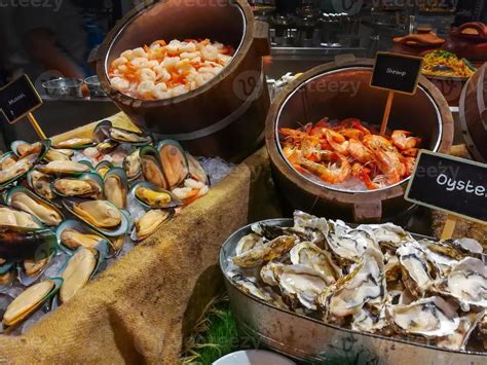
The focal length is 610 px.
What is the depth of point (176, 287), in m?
0.92
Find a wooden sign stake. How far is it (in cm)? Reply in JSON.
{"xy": [386, 113], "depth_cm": 109.3}
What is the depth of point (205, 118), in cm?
110.2
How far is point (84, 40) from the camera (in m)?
2.23
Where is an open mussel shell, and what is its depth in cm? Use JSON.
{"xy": [99, 215], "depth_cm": 92.6}
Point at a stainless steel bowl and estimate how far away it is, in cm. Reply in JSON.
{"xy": [64, 87], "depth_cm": 170.7}
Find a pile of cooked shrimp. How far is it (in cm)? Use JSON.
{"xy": [350, 152], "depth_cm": 109.9}
